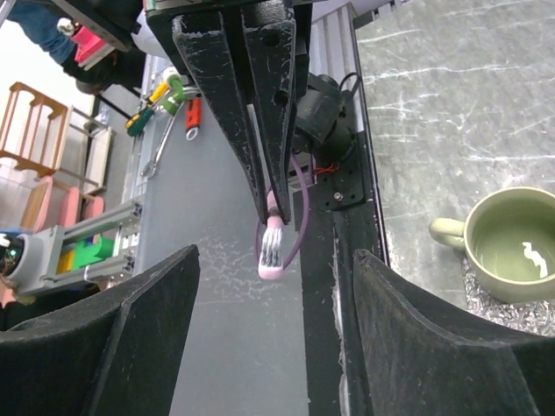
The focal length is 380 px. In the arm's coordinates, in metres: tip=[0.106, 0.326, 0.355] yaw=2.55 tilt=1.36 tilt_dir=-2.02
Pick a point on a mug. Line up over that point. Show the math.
Mug: pixel (517, 236)
Spot straight below the gripper: (278, 258)
Offset right in the image ~ 0.084 m
Offset up in the image ~ 0.105 m
Image right, in the arm's axes = (cos(yaw), sin(yaw)) = (cos(2.55), sin(2.55)) = (-0.830, 0.558)
Image up, in the arm's axes = (-sin(yaw), cos(yaw)) = (-0.558, -0.830)
Move = offset right * image right + offset up * image up = 0.084 * (-0.830, 0.558) + 0.105 * (-0.558, -0.830) = (-0.128, -0.040) m
New position = tip + move = (0.106, 0.326) + (-0.128, -0.040) = (-0.022, 0.286) m
Distance to move = sqrt((-0.128)**2 + (-0.040)**2) = 0.134 m
Already lined up (within 0.02 m)? 0.134 >= 0.02, so no
